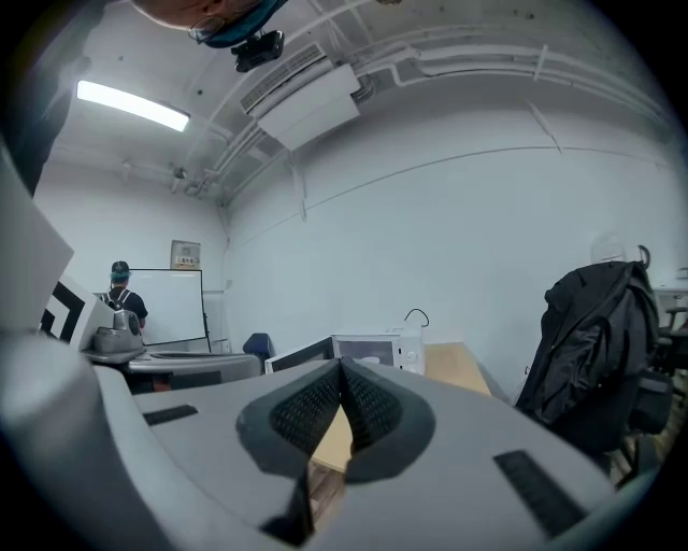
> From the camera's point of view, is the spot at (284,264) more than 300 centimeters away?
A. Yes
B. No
B
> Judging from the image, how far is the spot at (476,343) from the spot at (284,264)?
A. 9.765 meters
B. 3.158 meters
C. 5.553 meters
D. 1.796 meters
D
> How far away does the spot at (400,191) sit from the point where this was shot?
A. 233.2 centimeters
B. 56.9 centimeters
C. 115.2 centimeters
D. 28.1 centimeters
C
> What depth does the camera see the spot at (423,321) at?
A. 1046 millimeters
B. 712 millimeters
A
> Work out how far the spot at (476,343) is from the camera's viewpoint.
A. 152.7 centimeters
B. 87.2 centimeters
B
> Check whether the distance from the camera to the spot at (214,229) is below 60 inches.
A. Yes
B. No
B
